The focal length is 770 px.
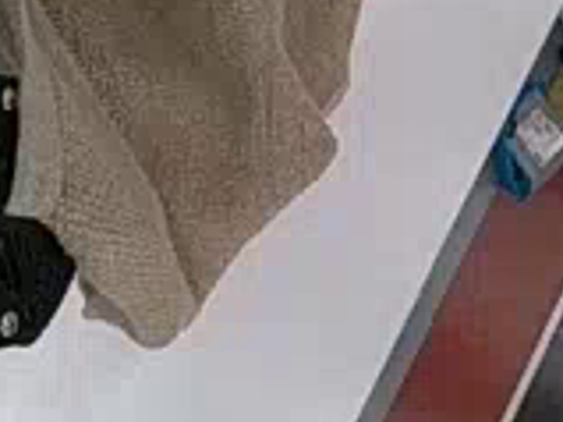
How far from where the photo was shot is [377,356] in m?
0.50

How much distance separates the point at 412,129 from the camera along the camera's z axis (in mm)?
452

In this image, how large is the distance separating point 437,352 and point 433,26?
1.98 metres

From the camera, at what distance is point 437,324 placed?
224.1 cm

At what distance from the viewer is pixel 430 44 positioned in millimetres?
440

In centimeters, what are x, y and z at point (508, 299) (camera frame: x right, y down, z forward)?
(77.2, 30.0, 255.2)

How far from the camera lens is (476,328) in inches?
96.32

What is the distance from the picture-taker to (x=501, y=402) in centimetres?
277.5

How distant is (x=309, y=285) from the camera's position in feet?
1.40

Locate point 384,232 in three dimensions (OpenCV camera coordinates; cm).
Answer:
(6.3, 1.3, 46.3)

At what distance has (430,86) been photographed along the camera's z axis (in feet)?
1.49

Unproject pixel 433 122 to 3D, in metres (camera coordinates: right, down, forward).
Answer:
(0.094, -0.054, 0.466)

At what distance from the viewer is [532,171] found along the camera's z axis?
2.11 metres

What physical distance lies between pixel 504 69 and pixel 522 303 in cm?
230.3
